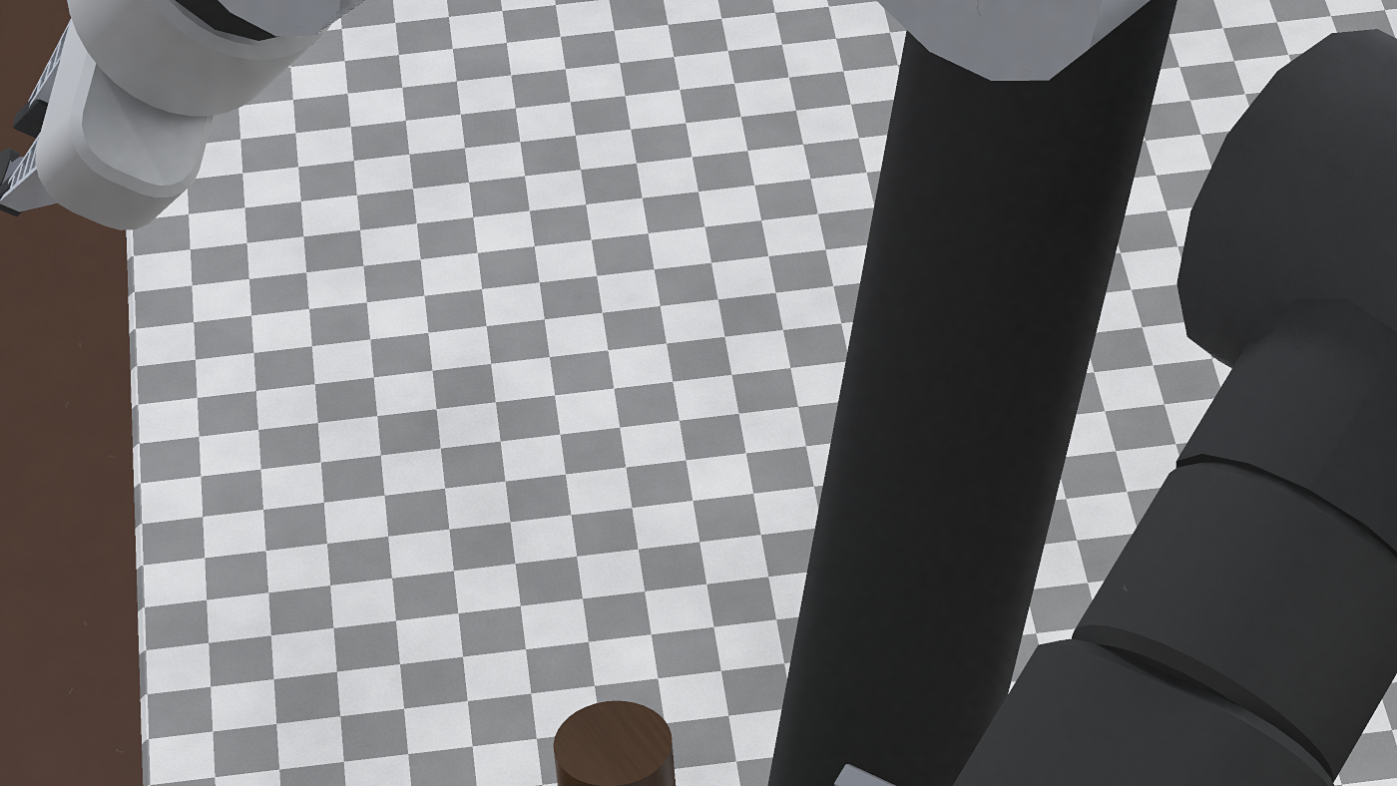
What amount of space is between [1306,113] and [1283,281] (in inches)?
1.48

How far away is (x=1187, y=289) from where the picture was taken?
101.8cm

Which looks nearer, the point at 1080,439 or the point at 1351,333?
the point at 1351,333

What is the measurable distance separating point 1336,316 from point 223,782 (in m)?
0.68

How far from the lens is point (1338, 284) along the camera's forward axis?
0.99m

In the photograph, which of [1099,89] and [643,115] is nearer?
[1099,89]

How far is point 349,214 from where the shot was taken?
1.80 meters

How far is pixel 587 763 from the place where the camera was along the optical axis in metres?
1.15

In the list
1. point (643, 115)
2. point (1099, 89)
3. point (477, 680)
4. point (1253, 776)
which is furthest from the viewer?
point (643, 115)

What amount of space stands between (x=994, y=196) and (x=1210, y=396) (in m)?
0.62

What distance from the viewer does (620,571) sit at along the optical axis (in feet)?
5.38

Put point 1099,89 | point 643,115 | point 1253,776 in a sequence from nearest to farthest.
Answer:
point 1253,776 → point 1099,89 → point 643,115

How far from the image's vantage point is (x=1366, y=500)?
3.176 feet

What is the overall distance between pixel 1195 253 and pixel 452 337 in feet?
2.48

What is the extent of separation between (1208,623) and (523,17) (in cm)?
97.3

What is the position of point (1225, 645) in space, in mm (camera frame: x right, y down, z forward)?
(110, 53, 956)

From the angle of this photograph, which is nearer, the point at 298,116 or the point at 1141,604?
the point at 1141,604

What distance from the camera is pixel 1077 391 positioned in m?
1.16

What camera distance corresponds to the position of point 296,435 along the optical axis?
1705mm

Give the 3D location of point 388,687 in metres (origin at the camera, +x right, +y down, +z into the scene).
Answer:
(-0.108, 0.103, 1.602)

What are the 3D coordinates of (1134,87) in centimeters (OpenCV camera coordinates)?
(10.1, -7.1, 106.9)

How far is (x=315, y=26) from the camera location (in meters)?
1.25

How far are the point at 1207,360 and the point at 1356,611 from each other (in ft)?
2.45
